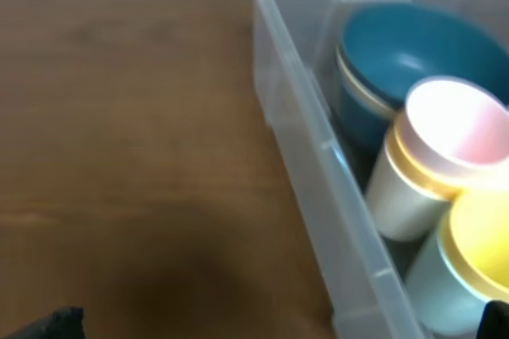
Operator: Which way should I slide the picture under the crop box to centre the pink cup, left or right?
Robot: left
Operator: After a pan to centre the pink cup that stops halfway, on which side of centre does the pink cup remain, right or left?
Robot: right
